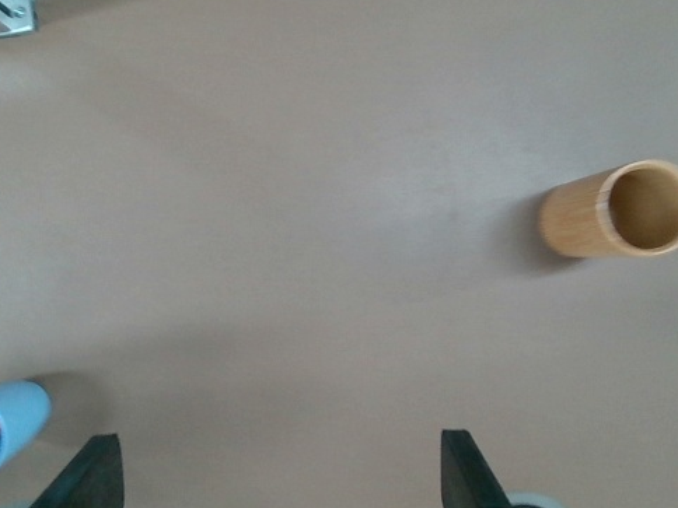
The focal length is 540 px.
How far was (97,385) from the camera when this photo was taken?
0.566 meters

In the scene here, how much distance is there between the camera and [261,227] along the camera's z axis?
1.860 feet

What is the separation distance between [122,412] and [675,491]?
1.919 feet

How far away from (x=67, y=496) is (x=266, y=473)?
0.489 m

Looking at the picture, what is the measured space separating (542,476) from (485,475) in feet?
1.696

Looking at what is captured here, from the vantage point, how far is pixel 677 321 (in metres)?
0.575

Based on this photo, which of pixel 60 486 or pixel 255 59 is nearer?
pixel 60 486

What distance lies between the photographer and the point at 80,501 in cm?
12.1

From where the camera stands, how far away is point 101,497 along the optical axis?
0.133 meters

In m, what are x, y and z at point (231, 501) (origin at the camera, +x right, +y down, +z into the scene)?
(-0.113, 0.262, 0.570)

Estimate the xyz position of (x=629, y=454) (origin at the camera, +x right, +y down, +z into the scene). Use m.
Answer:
(0.302, 0.209, 0.575)

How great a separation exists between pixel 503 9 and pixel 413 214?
0.776ft

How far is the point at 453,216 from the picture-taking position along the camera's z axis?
57.0 centimetres

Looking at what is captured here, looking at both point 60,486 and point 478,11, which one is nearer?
point 60,486

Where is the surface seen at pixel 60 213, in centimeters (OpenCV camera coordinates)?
(-29.6, -4.3, 56.3)

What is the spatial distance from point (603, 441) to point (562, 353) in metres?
0.101

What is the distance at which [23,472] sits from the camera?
56.6 cm

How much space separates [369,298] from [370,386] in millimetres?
92

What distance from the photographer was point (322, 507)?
0.571 metres

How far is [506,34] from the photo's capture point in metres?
0.569
